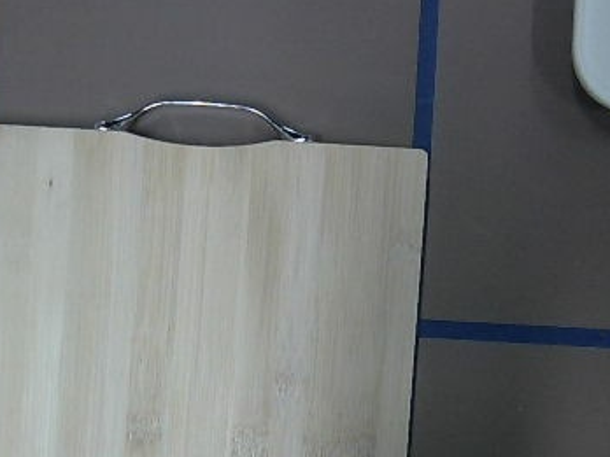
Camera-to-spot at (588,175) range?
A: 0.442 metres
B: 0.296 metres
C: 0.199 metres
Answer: A
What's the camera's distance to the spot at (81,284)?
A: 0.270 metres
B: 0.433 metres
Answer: B
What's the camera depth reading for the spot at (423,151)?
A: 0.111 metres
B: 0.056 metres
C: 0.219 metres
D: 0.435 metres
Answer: D
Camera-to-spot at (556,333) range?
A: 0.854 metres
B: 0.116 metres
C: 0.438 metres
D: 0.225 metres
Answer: C
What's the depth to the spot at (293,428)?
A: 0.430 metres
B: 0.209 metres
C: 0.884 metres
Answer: A
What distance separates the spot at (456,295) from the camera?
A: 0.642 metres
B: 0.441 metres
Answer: B
